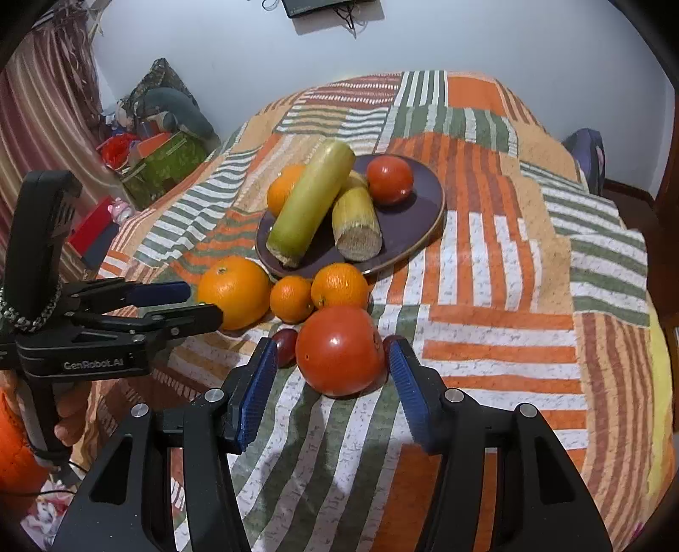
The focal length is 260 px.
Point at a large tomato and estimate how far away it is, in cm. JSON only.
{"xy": [338, 351], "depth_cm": 12.4}
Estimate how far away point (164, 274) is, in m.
0.270
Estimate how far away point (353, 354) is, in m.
0.124
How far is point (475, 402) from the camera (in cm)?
7.2
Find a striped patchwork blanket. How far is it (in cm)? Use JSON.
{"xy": [524, 301], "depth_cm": 14.4}
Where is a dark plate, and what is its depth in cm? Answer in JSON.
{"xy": [406, 225], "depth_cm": 21.3}
